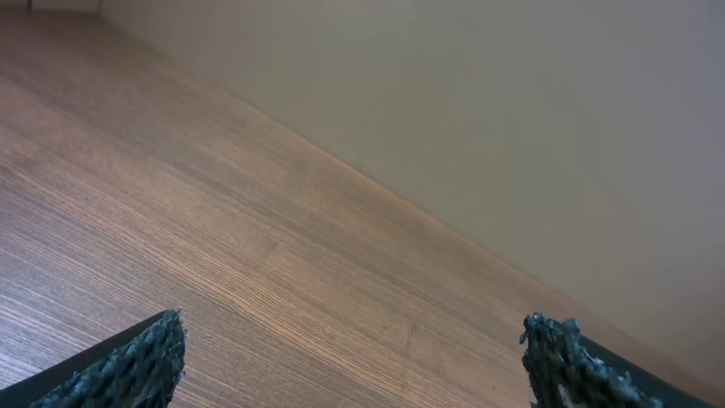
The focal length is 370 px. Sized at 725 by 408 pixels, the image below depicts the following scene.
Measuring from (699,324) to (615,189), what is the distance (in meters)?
0.312

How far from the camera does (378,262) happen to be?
44.2 cm

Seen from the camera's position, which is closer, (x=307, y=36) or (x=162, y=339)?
(x=162, y=339)

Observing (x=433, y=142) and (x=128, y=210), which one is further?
(x=433, y=142)

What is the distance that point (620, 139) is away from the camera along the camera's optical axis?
1.799 ft

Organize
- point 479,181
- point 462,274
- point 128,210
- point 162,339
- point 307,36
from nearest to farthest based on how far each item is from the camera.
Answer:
point 162,339
point 128,210
point 462,274
point 307,36
point 479,181

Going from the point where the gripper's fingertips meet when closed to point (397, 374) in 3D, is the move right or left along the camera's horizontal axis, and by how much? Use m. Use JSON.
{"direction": "right", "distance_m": 0.030}

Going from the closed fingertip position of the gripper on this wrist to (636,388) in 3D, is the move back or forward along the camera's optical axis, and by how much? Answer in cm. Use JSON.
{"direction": "back", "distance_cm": 3.3}

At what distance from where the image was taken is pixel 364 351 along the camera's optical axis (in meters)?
0.321

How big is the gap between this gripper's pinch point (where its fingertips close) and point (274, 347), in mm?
210

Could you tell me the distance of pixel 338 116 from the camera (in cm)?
60.3

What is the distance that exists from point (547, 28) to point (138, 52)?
598mm

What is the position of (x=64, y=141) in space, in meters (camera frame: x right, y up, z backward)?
(-0.274, 0.059, -0.332)

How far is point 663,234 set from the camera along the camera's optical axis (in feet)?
1.941

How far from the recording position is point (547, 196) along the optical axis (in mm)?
599

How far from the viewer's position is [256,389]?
247 millimetres

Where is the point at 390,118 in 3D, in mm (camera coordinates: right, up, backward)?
(43, 139, -590)

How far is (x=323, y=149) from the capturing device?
24.48 inches

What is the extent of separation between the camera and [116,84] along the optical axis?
44.8 centimetres

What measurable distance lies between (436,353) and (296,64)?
1.525ft

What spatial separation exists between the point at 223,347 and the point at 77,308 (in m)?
0.093

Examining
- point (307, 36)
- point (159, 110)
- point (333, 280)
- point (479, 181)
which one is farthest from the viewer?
point (479, 181)

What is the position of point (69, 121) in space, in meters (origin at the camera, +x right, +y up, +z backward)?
(-0.287, 0.082, -0.356)

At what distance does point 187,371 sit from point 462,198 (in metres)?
0.495

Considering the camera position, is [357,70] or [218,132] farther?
[357,70]

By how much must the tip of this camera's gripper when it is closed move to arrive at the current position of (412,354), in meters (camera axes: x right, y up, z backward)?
(0.048, -0.109, -0.256)

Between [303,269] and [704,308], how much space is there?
0.710 meters
